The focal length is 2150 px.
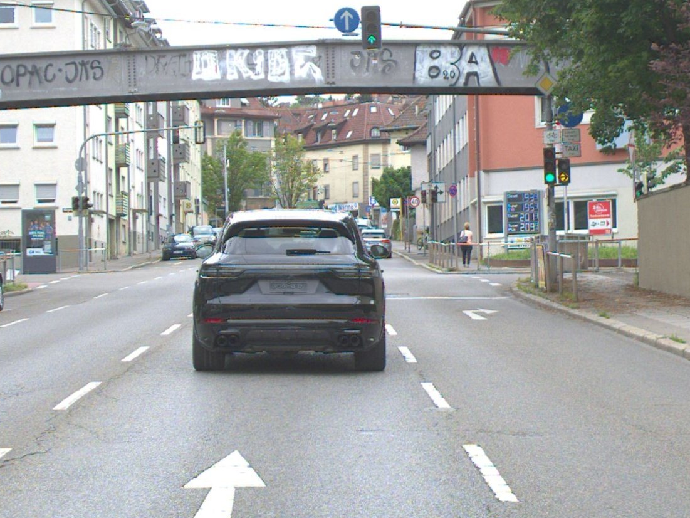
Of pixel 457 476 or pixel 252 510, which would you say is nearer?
pixel 252 510

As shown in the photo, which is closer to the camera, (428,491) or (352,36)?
(428,491)

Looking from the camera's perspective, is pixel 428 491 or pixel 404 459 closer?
pixel 428 491

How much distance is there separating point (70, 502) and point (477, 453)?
3.39 metres

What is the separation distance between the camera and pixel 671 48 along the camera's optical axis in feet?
104

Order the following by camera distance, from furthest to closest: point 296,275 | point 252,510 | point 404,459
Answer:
point 296,275
point 404,459
point 252,510

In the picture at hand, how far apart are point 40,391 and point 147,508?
842 centimetres

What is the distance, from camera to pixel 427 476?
42.8 ft

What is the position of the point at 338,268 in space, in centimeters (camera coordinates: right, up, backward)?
(-6, -9, -2089)

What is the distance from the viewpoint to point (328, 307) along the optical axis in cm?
2089

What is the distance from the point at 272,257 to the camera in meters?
20.7

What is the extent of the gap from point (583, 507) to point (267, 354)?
1018 cm

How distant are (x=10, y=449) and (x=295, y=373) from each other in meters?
7.00

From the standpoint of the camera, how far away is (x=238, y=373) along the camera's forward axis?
21.5 m

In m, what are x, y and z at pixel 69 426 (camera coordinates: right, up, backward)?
(-2.08, -1.26, -16.19)

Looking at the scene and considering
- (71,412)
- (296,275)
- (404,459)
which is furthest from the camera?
(296,275)

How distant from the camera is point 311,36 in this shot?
2130 inches

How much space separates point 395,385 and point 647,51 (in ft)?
62.5

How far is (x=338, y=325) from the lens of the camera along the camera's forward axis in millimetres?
20866

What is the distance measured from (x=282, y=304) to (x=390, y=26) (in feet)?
91.3

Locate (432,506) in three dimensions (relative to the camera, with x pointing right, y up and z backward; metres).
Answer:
(0.47, -1.33, -11.62)

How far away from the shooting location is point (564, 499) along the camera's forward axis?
11935 mm

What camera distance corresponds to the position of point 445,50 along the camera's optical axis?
54169 mm
